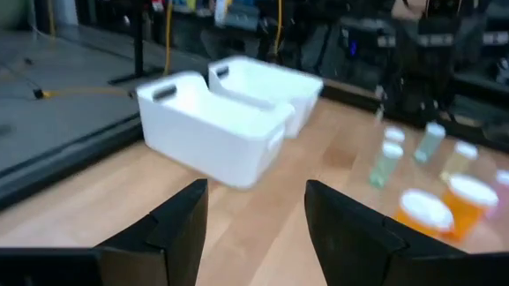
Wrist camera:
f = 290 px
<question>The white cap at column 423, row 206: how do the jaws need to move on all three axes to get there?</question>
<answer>right 17.6 cm, down 9.4 cm, forward 14.1 cm</answer>
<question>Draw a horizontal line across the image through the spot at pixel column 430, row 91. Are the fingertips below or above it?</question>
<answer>below</answer>
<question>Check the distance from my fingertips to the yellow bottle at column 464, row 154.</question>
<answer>44.2 cm</answer>
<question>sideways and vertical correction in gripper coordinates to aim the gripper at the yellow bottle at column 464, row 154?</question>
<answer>right 32.6 cm, down 9.7 cm</answer>
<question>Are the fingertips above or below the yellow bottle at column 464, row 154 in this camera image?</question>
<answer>below</answer>
